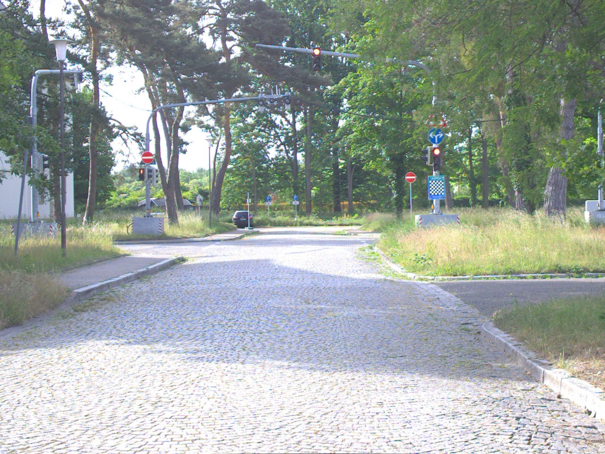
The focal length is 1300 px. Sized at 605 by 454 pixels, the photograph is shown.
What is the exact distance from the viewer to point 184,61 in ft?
219

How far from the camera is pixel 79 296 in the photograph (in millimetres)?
21529

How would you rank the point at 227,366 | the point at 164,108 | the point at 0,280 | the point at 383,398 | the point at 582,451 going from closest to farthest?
the point at 582,451, the point at 383,398, the point at 227,366, the point at 0,280, the point at 164,108

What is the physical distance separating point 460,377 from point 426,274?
16810 mm

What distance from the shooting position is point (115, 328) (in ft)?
54.9

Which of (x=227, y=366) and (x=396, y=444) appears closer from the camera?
(x=396, y=444)

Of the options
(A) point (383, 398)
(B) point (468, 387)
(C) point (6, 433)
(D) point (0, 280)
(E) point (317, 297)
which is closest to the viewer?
(C) point (6, 433)

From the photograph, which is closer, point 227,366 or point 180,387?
point 180,387

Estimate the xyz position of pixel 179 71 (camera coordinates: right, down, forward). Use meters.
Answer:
(-6.25, -7.84, 65.88)

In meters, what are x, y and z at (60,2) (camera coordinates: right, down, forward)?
(-11.69, -10.79, 62.65)

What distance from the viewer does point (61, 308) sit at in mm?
19836

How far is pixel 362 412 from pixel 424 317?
328 inches

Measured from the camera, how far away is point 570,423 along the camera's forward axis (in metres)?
9.31

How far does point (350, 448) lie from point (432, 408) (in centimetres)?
154

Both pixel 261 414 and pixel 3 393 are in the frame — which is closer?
pixel 261 414

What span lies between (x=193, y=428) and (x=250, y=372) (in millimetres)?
2749

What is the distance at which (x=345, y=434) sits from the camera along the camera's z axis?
8.72m

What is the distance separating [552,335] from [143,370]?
4.23 metres

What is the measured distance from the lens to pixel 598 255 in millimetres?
28139

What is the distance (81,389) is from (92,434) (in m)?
2.24

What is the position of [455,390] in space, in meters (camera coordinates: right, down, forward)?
(1.28, 1.36, 10.86)

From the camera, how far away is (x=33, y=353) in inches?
563

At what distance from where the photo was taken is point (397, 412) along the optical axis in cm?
955
